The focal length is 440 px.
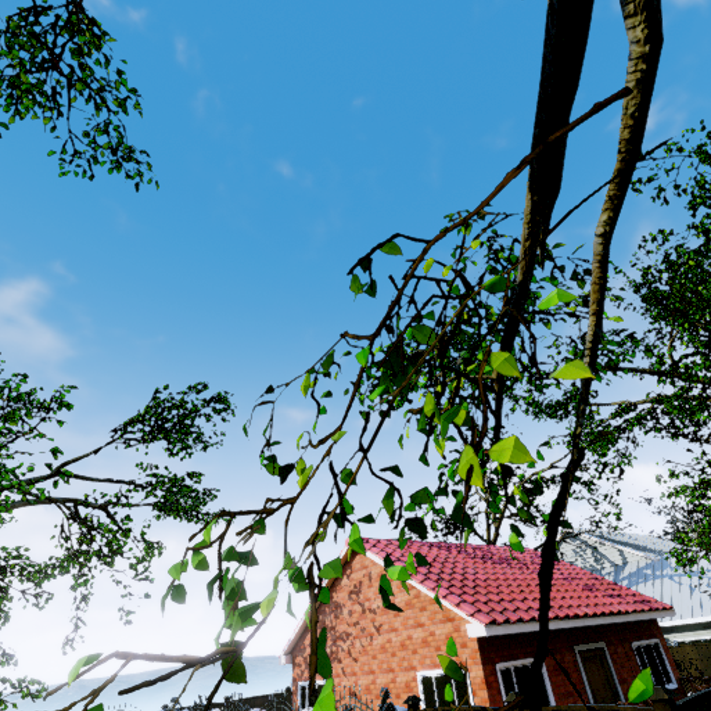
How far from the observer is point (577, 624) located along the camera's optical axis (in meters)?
13.2

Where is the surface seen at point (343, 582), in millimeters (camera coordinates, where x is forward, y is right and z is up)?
(16918, -444, -8445)

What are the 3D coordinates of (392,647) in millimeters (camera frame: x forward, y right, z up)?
(14027, 1175, -8999)

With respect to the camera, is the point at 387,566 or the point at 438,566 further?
the point at 438,566

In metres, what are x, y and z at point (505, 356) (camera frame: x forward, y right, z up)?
(1.61, 0.55, 0.00)

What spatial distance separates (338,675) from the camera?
1578 cm

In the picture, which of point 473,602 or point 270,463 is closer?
point 270,463

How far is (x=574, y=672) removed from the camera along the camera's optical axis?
1305cm

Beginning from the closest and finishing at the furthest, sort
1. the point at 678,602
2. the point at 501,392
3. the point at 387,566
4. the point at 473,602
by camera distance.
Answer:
the point at 387,566
the point at 501,392
the point at 473,602
the point at 678,602

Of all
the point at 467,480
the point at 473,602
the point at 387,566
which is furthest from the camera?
the point at 473,602

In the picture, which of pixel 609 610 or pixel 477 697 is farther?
pixel 609 610

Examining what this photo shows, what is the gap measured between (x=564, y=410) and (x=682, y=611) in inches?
526

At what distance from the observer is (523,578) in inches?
627

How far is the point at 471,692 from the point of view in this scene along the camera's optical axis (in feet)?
37.5

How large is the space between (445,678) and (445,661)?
41.8ft

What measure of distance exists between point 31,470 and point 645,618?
1982cm

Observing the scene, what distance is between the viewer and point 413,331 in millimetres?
1971

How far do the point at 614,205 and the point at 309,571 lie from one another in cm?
169

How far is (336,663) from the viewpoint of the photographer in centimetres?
1608

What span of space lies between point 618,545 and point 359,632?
2208 cm

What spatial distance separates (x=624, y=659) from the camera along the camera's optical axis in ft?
47.9

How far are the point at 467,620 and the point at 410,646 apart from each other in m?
2.49

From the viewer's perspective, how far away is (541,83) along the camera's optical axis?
2.03 metres
